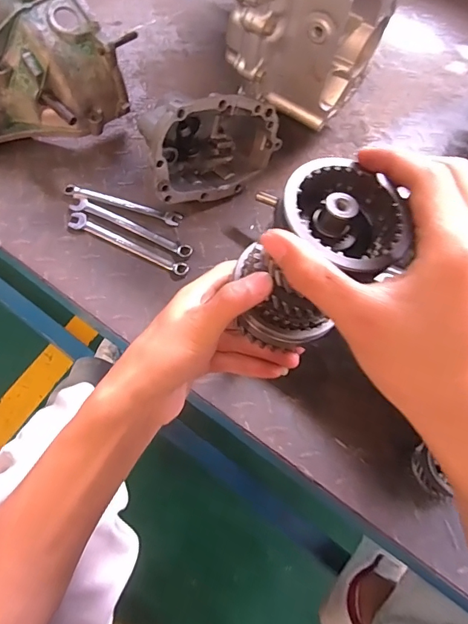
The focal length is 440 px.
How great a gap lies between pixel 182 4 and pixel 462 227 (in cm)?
76.1

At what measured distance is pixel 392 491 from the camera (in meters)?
0.479

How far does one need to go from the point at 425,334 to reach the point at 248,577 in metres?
0.921

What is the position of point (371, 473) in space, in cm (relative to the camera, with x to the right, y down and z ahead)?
(12.9, 15.2, 48.4)

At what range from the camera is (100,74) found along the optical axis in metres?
0.512

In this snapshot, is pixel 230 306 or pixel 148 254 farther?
pixel 148 254

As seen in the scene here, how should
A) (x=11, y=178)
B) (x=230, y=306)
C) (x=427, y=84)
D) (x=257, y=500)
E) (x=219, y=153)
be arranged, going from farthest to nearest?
(x=257, y=500), (x=427, y=84), (x=219, y=153), (x=11, y=178), (x=230, y=306)

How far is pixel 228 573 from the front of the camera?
3.213 ft

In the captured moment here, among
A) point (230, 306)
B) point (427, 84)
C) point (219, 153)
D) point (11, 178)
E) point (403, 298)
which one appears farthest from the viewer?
point (427, 84)

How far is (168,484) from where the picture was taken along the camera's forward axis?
98.0 centimetres

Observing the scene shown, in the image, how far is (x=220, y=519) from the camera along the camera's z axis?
38.95 inches

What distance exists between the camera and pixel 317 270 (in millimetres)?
219

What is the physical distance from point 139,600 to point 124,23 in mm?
1099

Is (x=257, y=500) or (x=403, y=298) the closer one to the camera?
(x=403, y=298)

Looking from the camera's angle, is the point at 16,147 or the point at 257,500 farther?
the point at 257,500

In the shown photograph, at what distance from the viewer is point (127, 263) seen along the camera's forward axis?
50.8cm

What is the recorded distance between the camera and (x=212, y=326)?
0.946 ft

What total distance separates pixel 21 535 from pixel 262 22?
1.712ft

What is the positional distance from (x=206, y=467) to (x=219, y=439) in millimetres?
63

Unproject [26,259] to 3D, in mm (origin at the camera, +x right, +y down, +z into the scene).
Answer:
(-247, -64, 485)

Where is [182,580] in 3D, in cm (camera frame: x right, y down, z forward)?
(-11.5, 52.7, 96.7)

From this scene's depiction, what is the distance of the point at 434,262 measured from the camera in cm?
20.5

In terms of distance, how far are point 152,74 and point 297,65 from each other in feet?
0.843
